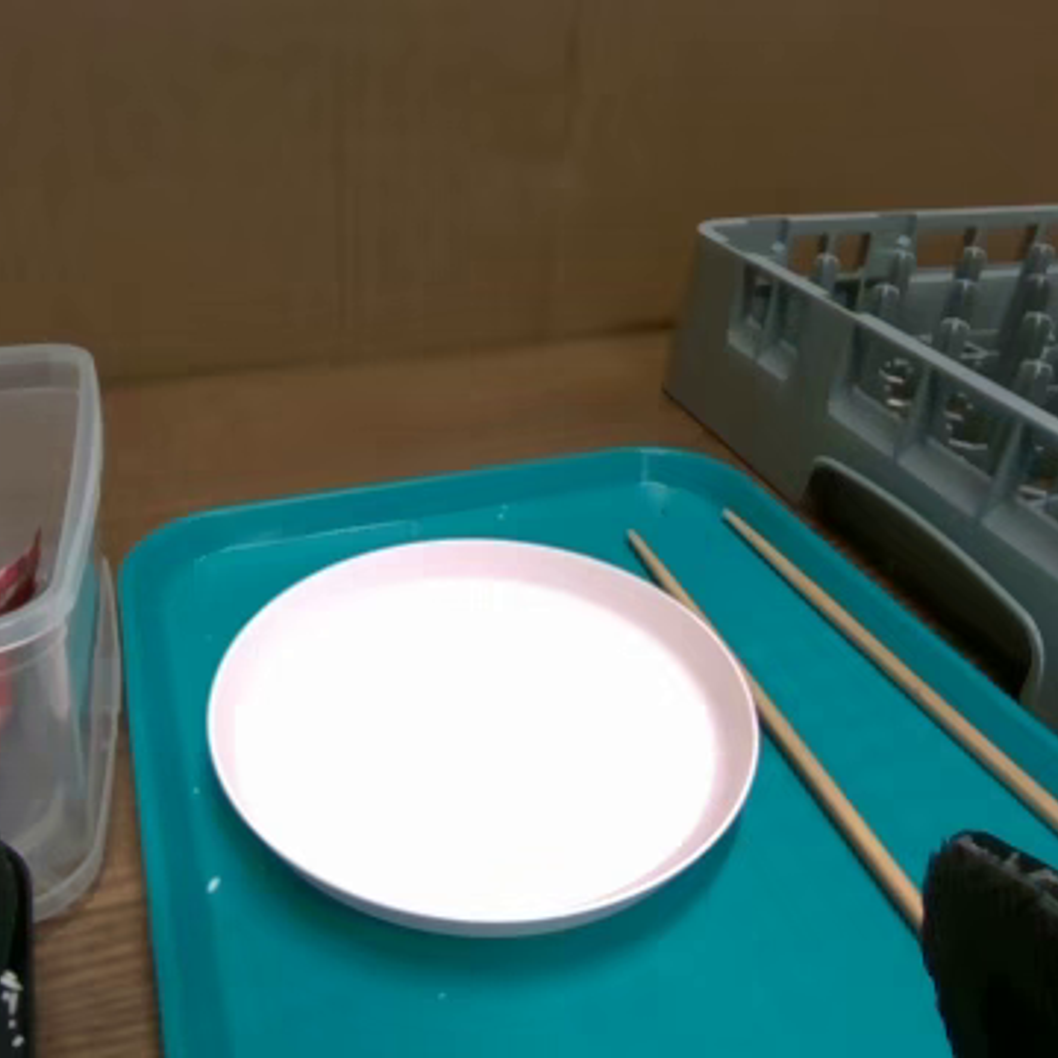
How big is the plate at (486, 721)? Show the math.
True size ≈ 18.3 cm
Edge pixels: (210, 737), (756, 737)
Size in the image = 756 − 210 = 546 px
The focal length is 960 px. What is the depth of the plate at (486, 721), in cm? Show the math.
Depth = focal length × true size ÷ size in the image = 960 × 18.3 ÷ 546 = 32.2 cm
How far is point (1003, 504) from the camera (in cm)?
38.2
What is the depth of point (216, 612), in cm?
39.8
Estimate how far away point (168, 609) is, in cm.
39.7
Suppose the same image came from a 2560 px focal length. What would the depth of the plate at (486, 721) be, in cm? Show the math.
Depth = focal length × true size ÷ size in the image = 2560 × 18.3 ÷ 546 = 85.8 cm
